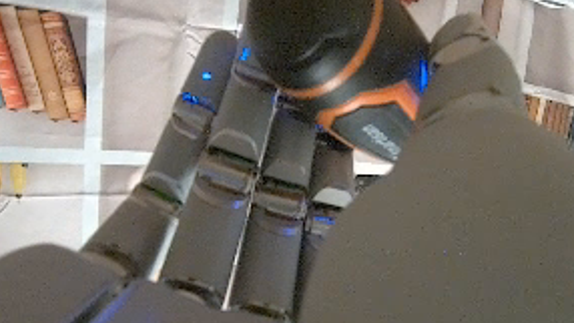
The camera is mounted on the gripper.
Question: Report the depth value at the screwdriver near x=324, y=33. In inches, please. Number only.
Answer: 4.4

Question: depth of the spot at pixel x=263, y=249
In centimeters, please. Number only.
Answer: 11.7

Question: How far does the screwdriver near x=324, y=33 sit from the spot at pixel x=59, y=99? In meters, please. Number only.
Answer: 0.477

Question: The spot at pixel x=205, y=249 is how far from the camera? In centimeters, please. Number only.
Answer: 10.8

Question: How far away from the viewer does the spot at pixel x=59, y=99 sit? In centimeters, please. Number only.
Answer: 50.7

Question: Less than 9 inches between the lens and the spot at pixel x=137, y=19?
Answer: no

